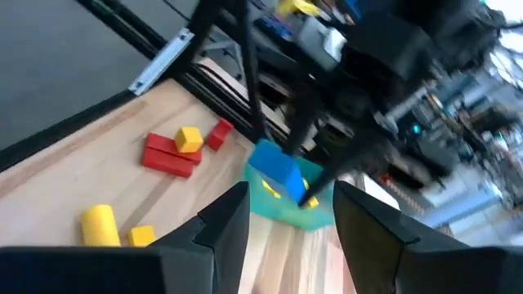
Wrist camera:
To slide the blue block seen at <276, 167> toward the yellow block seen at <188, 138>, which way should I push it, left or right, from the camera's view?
left
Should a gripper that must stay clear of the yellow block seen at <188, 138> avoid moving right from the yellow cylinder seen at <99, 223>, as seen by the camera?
yes
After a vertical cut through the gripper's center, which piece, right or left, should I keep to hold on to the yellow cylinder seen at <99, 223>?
left
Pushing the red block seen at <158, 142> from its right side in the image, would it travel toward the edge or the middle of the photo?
the edge
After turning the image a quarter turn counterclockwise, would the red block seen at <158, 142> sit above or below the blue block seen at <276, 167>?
below
